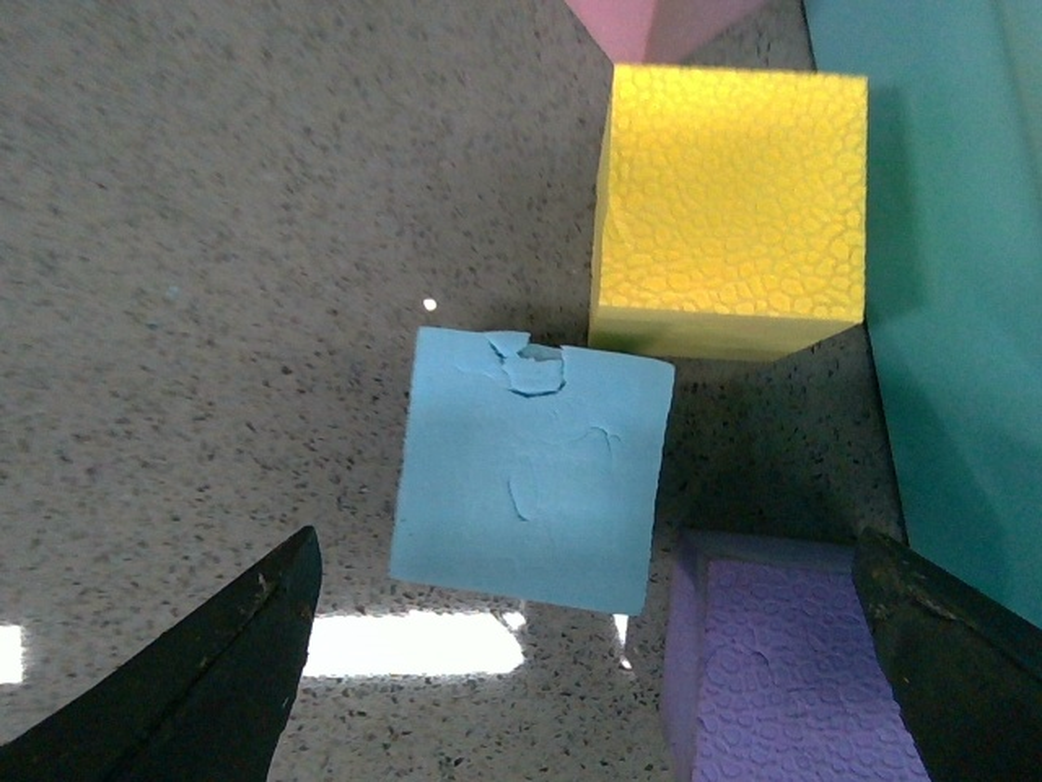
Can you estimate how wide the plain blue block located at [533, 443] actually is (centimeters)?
~5.5 centimeters
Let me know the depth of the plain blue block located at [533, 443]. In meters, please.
~0.140 meters
